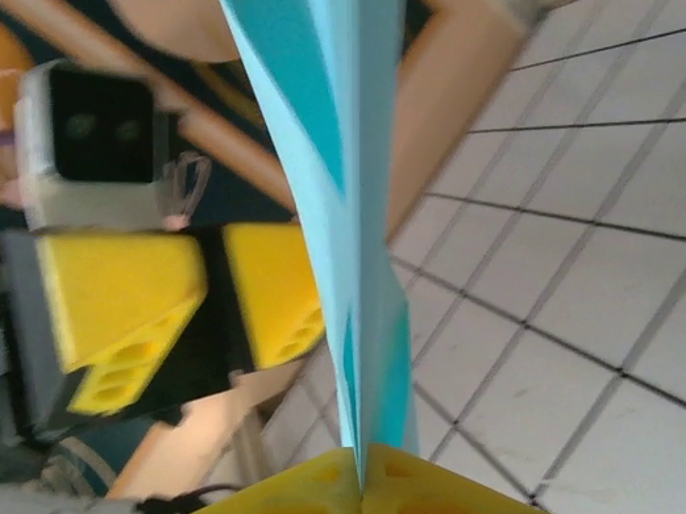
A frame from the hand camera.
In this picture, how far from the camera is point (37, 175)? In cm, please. 16.6
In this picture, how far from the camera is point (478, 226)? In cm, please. 55.5
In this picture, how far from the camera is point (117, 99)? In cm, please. 18.5
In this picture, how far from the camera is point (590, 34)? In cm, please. 58.9
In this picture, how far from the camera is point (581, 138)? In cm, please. 49.6
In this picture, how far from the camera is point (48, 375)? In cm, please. 12.9
